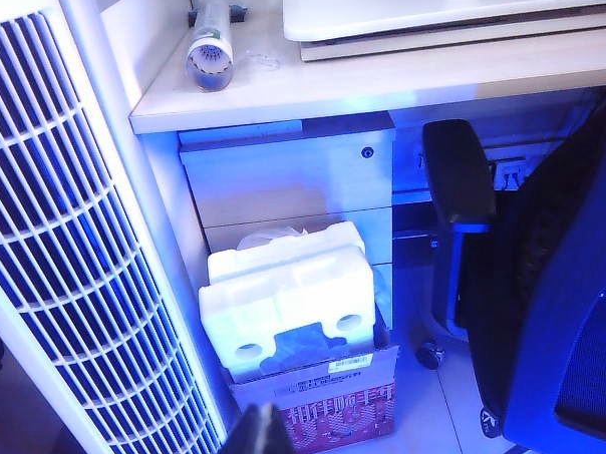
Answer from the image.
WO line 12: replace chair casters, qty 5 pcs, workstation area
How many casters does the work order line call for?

5 pcs

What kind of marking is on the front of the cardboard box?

It has large printed characters on a reddish-pink background.

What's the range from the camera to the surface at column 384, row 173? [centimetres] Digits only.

89.2

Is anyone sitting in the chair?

No, nobody's in it.

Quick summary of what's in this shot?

A blue-lit office desk area with a white louvered tower unit on the left, drawers under the desk, an open cardboard box holding white foam, and an office chair on the right.

